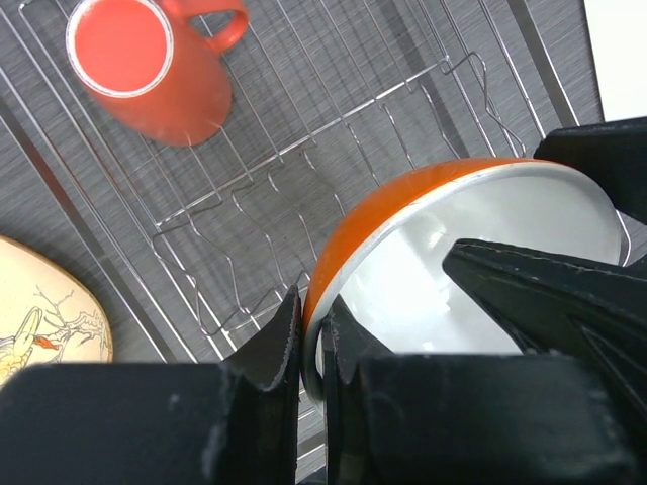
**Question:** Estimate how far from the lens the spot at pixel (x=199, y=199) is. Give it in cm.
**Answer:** I'd estimate 34.8 centimetres.

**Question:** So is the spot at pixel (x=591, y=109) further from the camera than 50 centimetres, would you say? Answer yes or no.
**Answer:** No.

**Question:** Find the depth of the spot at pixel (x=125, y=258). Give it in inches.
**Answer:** 13.7 inches from the camera.

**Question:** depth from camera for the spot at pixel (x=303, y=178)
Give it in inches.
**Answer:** It's 13.9 inches away.

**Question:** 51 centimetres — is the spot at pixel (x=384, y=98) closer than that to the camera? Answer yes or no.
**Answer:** Yes.

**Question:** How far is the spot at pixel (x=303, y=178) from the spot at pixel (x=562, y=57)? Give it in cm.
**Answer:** I get 25.7 centimetres.

